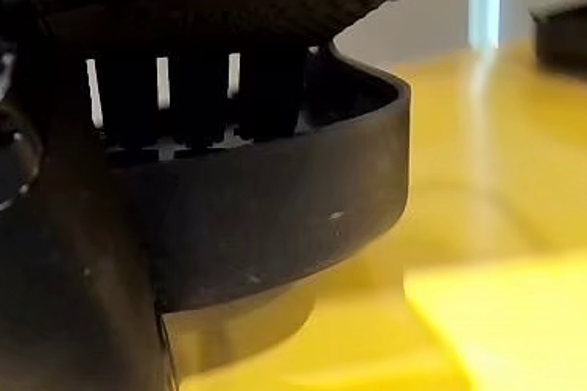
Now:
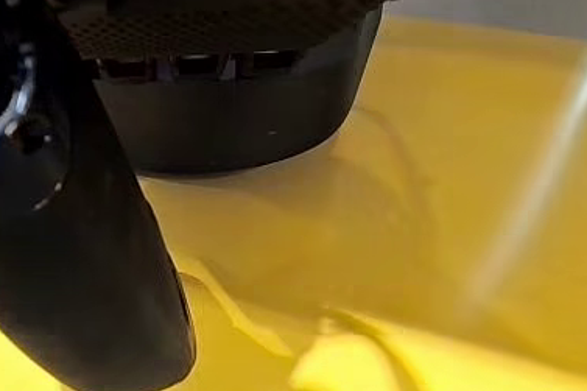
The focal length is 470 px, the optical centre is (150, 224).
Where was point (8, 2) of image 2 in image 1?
on the gripper
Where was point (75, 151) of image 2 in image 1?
on the gripper
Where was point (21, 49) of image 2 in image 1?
on the gripper
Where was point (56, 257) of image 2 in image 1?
on the gripper
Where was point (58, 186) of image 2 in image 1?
on the gripper
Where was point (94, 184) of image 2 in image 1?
on the gripper
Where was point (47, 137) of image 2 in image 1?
on the gripper
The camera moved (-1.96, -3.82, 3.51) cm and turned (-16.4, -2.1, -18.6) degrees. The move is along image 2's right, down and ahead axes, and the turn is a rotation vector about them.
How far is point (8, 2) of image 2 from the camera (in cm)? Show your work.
In image 1: it moves with the camera, so can't triangulate
Depth by eye ≈ 5.5 cm
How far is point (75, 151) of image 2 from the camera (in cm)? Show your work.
In image 1: it moves with the camera, so can't triangulate
Depth by eye ≈ 6.1 cm
